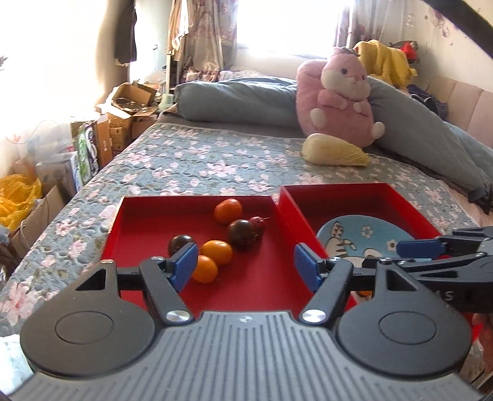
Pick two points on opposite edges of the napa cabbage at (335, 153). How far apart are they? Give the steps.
Physical span ≈ 7.7 cm
Edge pixels: (334, 166), (338, 137)
Apparent span = sqrt((338 - 334)^2 + (166 - 137)^2) = 29 px
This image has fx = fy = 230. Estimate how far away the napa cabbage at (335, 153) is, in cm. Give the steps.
Depth = focal length * physical span / apparent span = 230 * 7.7 / 29 = 61.1 cm
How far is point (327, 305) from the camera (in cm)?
6.1
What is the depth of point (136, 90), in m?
1.80
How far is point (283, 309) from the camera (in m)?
0.23
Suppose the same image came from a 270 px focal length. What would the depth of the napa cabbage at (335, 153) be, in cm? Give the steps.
Depth = focal length * physical span / apparent span = 270 * 7.7 / 29 = 71.7 cm
